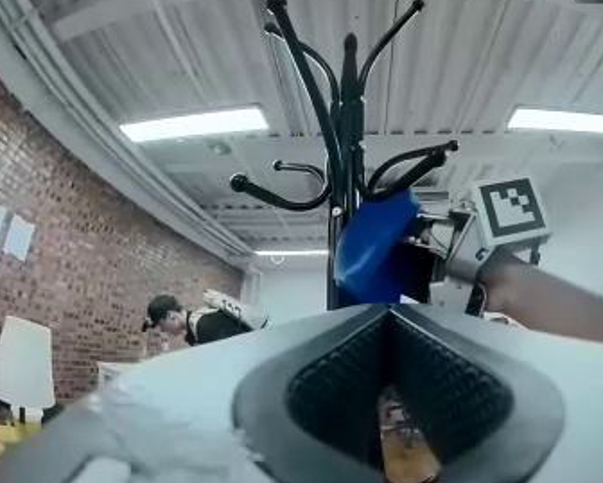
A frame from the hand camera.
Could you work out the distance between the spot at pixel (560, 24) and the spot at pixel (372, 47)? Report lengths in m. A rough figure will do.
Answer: about 1.5 m
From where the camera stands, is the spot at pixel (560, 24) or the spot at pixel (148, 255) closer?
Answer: the spot at pixel (560, 24)
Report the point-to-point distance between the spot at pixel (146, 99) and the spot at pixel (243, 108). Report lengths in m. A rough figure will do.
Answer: about 1.5 m
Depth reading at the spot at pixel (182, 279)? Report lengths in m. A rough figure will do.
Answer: about 4.1 m
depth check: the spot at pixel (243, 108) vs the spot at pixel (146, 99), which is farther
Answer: the spot at pixel (146, 99)
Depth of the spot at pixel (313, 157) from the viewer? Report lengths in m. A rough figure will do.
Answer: about 2.5 m
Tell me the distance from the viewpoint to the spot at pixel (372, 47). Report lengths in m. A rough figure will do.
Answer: about 1.5 m
